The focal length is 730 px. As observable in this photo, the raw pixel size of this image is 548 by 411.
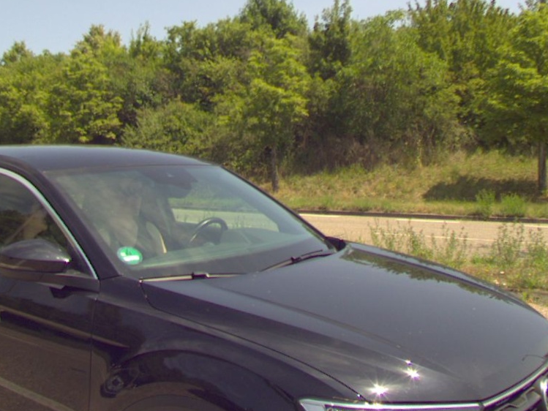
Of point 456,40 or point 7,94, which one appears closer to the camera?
point 456,40

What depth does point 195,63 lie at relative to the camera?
3569cm

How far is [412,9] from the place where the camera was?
3326 cm

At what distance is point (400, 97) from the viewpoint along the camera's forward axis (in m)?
29.2

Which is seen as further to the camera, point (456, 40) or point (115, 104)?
point (115, 104)

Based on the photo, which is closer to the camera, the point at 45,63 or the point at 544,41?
the point at 544,41

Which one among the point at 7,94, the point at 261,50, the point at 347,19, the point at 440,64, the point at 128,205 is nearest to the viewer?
the point at 128,205

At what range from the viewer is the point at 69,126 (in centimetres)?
3192

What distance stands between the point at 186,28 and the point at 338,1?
25.5ft

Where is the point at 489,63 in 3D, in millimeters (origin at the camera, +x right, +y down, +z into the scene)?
(8873, -5820, 31776)

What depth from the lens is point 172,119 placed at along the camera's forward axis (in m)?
32.2

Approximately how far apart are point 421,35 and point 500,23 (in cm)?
358

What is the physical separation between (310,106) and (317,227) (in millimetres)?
27557

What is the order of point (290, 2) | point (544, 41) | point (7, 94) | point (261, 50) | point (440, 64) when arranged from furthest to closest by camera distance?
point (290, 2)
point (7, 94)
point (261, 50)
point (440, 64)
point (544, 41)

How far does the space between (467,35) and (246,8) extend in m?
12.8

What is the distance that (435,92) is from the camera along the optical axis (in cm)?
3054

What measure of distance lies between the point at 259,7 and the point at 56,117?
13.5 m

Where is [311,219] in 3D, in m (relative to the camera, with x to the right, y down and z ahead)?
(0.18, 0.07, 3.80)

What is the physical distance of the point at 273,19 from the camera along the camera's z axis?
3932cm

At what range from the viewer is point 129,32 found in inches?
1577

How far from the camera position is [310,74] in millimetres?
32258

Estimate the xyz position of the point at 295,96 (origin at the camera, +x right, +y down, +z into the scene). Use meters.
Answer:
(0.78, -4.10, 28.53)

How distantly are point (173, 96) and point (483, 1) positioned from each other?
1450 cm
